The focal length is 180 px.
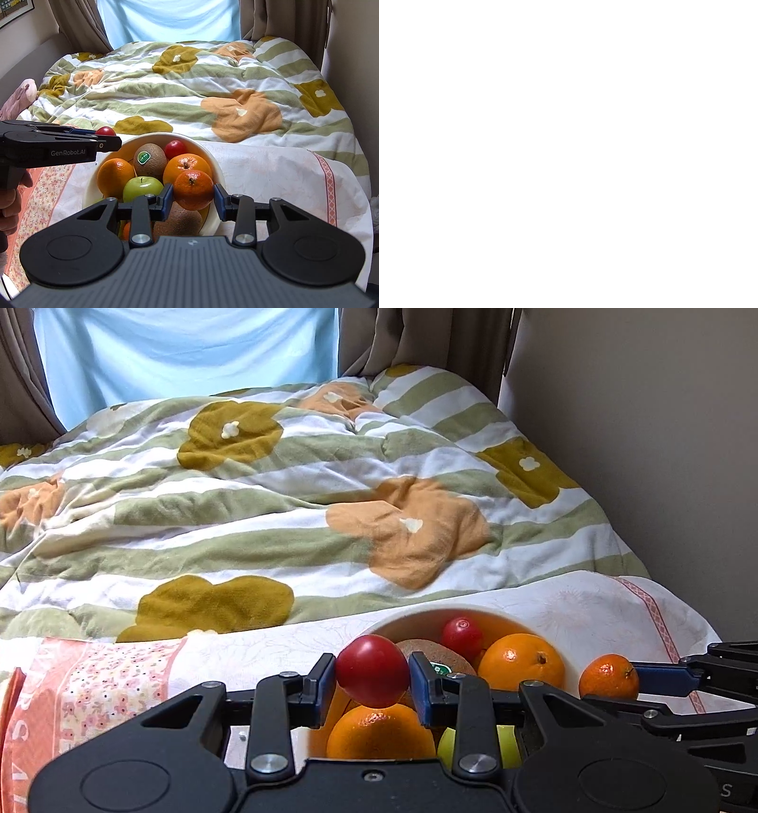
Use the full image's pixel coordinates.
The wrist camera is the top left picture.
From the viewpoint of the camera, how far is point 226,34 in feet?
3.72

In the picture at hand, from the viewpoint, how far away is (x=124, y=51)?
1086mm

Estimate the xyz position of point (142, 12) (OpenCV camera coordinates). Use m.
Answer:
(-0.400, -1.088, 1.086)

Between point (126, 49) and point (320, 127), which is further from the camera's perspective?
point (126, 49)

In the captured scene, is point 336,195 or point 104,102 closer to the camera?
point 336,195

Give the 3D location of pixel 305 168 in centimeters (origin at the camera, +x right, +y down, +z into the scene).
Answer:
(17.8, 3.3, 23.5)

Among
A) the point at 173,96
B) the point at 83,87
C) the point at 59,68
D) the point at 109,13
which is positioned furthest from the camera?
the point at 109,13

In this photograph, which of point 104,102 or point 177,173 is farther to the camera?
point 104,102

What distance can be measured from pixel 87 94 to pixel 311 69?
3.805 feet

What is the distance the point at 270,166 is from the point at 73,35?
5.828 ft

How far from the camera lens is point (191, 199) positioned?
0.13 meters

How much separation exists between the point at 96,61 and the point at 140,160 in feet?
4.08

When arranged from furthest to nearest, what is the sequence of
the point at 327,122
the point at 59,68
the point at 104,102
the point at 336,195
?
the point at 59,68
the point at 104,102
the point at 327,122
the point at 336,195

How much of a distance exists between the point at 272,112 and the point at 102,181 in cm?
53.4

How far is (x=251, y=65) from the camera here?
677 mm

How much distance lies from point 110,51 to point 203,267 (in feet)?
5.53

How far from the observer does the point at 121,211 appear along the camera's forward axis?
0.283 ft

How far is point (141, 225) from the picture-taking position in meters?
0.07

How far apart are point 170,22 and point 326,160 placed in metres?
1.40

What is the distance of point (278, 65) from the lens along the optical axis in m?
0.75

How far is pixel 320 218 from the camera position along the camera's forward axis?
18.5 cm

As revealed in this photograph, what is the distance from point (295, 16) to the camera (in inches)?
28.58

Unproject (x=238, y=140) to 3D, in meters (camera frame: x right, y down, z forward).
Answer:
(0.141, -0.019, 0.525)
